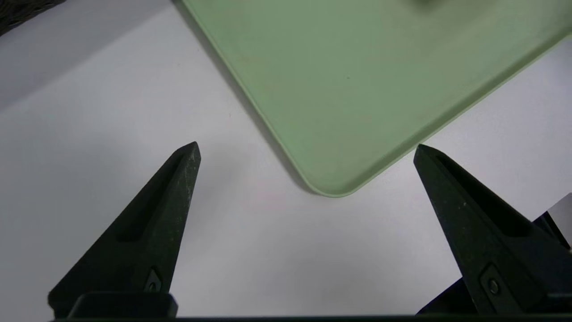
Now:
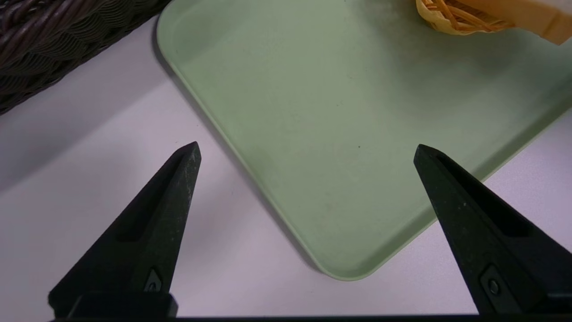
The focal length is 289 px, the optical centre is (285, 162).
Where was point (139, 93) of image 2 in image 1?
[144, 17]
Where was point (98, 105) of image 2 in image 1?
[105, 26]
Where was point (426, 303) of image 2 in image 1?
[402, 225]
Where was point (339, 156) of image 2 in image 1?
[330, 86]
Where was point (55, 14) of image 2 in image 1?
out of view
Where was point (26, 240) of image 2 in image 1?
[39, 148]
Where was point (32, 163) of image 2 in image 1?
[43, 77]
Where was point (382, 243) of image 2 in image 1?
[365, 168]
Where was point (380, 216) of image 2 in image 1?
[365, 144]
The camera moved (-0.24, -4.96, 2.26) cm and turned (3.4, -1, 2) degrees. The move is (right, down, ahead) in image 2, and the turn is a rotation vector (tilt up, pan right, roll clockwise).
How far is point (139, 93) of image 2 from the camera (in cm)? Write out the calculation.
In image 1: (144, 17)
Lens distortion: small
Corrected for the turn = (144, 17) rotated by (-3.4, 1, -2) degrees = (149, 44)
Disparity in y = 44 - 93 = -49 px
Pixels from centre = 44 - 162 = -118 px
Depth = (focal length * move down - pixels from centre * move ahead) / disparity = (289 * (-4.96) - (-118) * 2.26) / (-49) = (-1433.44 - (-266.68)) / (-49) = -1166.76 / (-49) = 23.8 cm
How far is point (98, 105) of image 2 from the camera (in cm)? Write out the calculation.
In image 1: (105, 26)
Lens distortion: small
Corrected for the turn = (105, 26) rotated by (-3.4, 1, -2) degrees = (112, 54)
Disparity in y = 54 - 105 = -51 px
Pixels from centre = 54 - 162 = -108 px
Depth = (focal length * move down - pixels from centre * move ahead) / disparity = (289 * (-4.96) - (-108) * 2.26) / (-51) = (-1433.44 - (-244.08)) / (-51) = -1189.36 / (-51) = 23.3 cm
